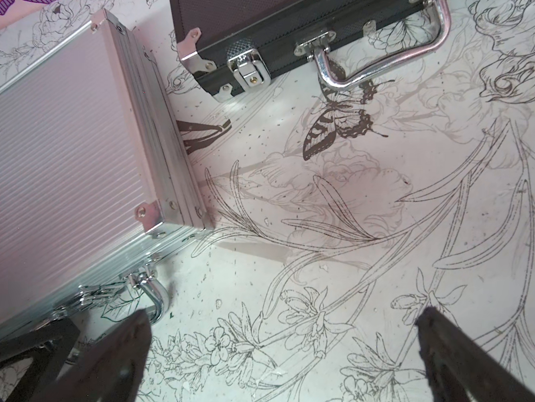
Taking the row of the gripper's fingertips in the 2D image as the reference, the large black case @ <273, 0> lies above it.
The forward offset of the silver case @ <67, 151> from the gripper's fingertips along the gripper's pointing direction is 139mm.
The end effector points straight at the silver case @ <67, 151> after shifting 177mm left and 4mm up.
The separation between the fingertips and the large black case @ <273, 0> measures 198mm.
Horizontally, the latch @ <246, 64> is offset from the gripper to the left.
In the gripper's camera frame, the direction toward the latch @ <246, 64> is up.
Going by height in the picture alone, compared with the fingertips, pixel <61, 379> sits lower.
